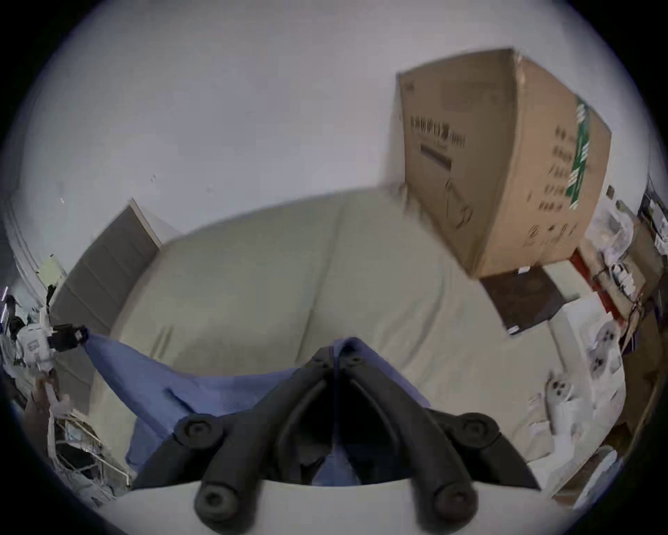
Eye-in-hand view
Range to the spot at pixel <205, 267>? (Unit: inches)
~25.4 in
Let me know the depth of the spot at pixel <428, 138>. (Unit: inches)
~18.8 in
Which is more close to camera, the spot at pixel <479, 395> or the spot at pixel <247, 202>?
the spot at pixel <479, 395>
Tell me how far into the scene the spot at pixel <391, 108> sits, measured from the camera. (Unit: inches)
~23.6 in
